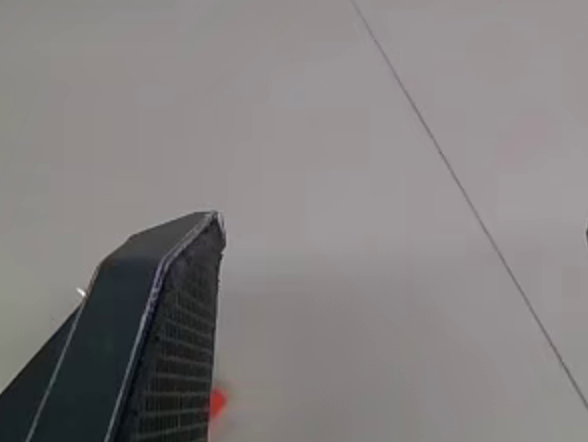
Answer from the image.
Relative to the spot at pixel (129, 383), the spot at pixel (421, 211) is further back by 28.8 centimeters.
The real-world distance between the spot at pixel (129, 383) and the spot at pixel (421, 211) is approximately 29.7 centimeters.
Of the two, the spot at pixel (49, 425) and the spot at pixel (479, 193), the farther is the spot at pixel (479, 193).
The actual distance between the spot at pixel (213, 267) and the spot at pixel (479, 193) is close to 29.6 centimeters.
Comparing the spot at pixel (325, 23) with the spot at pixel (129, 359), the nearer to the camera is the spot at pixel (129, 359).
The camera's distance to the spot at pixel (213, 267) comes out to 9.6 centimeters.
